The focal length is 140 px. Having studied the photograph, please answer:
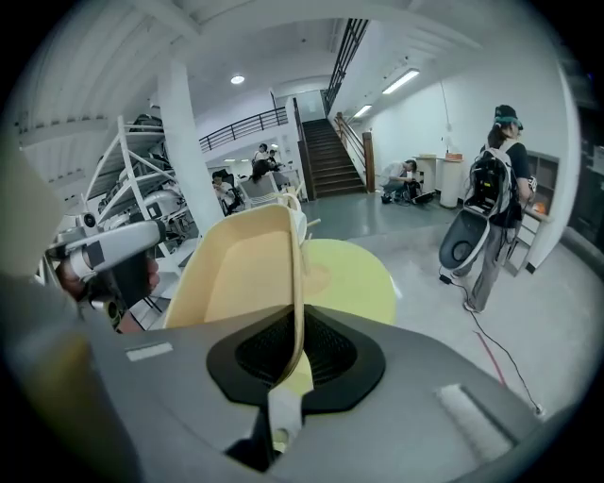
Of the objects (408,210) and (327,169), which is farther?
(327,169)

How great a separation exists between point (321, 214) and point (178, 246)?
6.901 feet

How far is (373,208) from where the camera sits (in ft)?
6.931

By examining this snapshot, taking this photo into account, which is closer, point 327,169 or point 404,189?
point 404,189

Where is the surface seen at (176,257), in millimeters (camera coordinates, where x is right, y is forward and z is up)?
(-1323, 1211, -223)

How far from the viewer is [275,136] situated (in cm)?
570.4

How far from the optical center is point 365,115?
13.122 feet

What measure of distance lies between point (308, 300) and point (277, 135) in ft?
23.708

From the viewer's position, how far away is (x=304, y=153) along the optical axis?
103.62 inches

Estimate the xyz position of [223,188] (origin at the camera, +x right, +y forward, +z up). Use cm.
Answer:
(-152.9, 248.0, 93.3)

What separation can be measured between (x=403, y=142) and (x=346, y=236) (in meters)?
3.274

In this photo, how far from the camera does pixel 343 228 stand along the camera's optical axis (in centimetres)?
178.4

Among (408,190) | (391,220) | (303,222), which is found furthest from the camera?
(408,190)

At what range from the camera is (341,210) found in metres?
2.300

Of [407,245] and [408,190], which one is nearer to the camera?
[407,245]

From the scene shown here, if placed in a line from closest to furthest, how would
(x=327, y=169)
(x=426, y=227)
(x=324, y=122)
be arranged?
1. (x=426, y=227)
2. (x=327, y=169)
3. (x=324, y=122)

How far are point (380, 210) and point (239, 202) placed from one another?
2.696 m

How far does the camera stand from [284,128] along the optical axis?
5540mm

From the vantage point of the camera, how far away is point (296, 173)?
2.958 meters

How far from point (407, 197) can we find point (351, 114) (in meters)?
4.114

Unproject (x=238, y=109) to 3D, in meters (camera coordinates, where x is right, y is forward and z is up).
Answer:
(-3.085, 5.185, 6.138)

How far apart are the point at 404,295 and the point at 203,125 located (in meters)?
9.966

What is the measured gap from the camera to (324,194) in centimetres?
312.9
